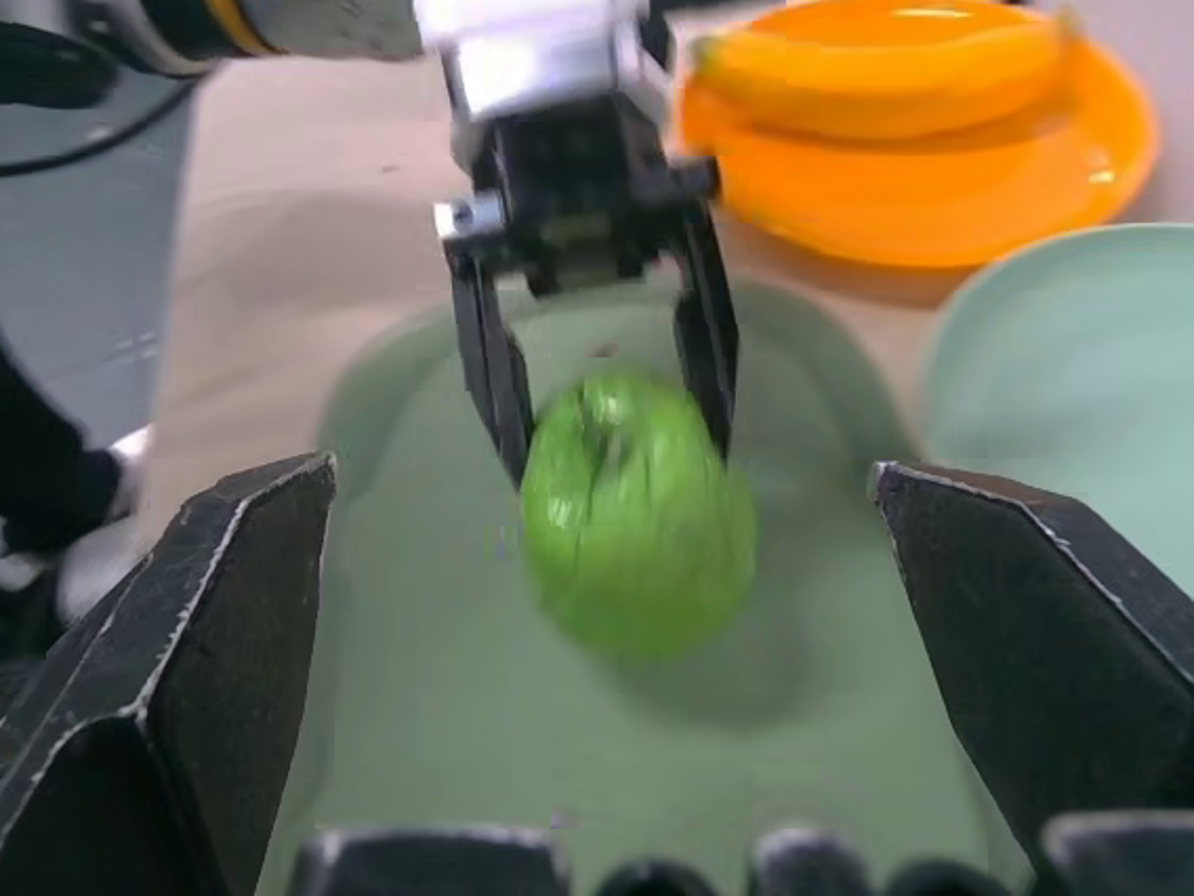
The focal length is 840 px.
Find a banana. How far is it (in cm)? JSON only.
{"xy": [833, 91], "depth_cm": 36.3}
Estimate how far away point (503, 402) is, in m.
0.22
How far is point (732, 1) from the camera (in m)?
0.23
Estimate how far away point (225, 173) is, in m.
0.41
